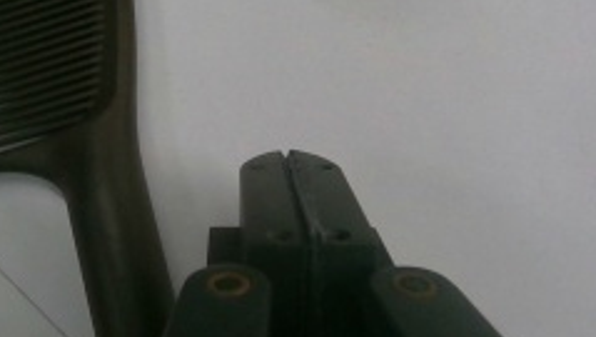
The surface at (x=38, y=83) lies at a distance from the comb located at (x=41, y=36) of about 12 mm.
The distance between the lens and the comb located at (x=41, y=36) is 129 mm.
The distance from the camera to the surface at (x=280, y=3) is 143 mm.
From the viewpoint of this photo, the surface at (x=81, y=3) is 131 mm away.
The range from the camera to the surface at (x=210, y=175) is 133 mm.
From the camera's viewpoint, the closer of the surface at (x=41, y=141) and the surface at (x=300, y=28) is the surface at (x=41, y=141).
